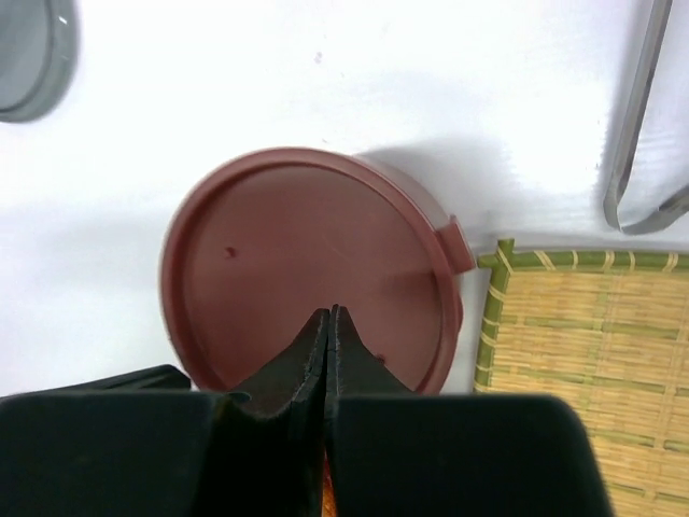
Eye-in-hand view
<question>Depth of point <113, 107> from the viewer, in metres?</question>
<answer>0.316 metres</answer>
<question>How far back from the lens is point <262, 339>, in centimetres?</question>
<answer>21.2 centimetres</answer>
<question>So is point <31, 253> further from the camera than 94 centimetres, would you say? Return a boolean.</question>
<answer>false</answer>
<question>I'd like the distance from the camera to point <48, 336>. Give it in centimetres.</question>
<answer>39.4 centimetres</answer>
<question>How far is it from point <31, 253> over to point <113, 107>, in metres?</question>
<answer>0.164 metres</answer>
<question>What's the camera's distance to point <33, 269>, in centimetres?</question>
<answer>38.0 centimetres</answer>
